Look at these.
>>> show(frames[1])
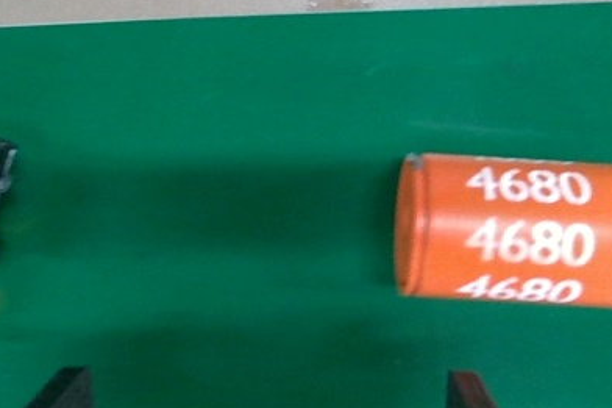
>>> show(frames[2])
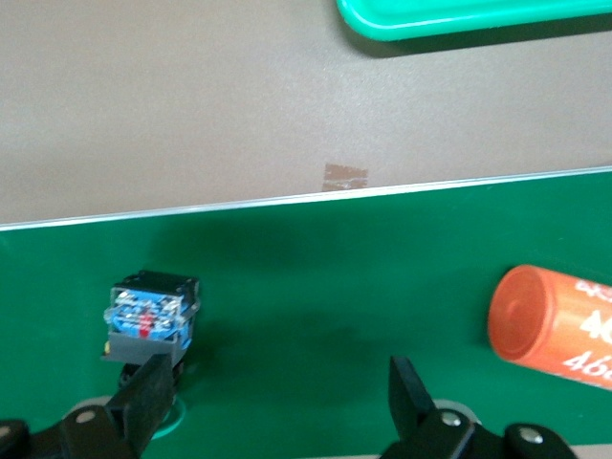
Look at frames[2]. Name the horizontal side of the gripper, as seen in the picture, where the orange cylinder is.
Right
